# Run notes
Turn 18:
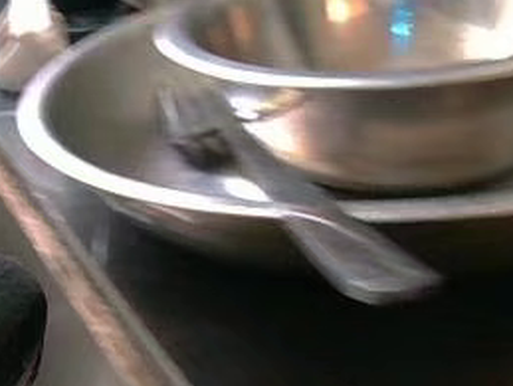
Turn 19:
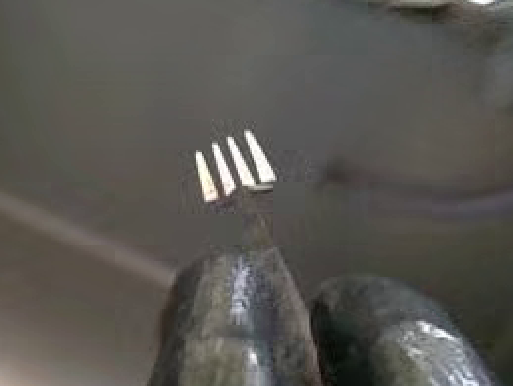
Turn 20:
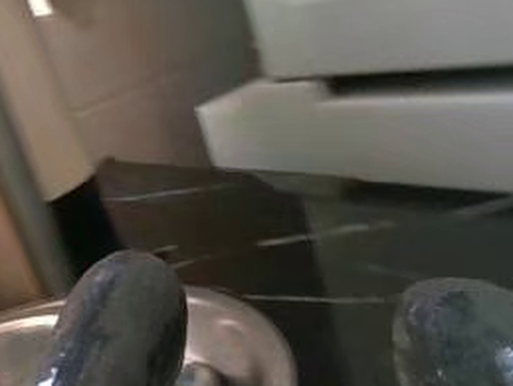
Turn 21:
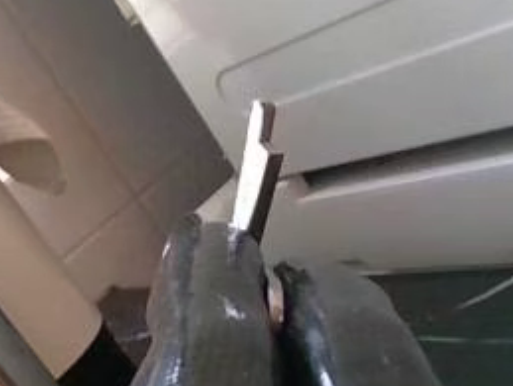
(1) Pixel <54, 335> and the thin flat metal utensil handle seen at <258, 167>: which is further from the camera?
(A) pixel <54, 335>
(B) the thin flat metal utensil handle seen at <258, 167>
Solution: A
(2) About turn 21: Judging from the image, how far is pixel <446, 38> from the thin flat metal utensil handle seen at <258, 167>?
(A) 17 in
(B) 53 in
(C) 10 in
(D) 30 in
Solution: C
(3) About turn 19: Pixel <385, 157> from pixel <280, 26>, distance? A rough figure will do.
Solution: 3 in
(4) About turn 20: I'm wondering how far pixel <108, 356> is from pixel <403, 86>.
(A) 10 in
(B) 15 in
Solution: B
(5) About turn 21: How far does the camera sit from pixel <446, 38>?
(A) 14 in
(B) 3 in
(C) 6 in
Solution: A
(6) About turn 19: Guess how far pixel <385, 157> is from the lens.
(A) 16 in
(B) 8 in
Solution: A
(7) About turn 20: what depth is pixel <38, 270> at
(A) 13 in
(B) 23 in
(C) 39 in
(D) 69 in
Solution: A
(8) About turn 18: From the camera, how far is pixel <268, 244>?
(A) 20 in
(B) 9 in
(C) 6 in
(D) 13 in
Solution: C
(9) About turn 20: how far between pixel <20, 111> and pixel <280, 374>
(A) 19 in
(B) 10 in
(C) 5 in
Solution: B
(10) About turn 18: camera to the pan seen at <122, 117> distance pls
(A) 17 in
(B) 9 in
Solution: B
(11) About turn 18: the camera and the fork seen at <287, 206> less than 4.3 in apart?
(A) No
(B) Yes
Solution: A
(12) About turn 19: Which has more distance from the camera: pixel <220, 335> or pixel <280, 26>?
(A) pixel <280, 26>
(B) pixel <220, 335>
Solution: A
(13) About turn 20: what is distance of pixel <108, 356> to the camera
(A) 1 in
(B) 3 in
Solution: B
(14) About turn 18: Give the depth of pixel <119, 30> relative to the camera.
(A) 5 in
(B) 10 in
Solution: B
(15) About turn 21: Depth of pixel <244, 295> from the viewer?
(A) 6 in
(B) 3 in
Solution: B
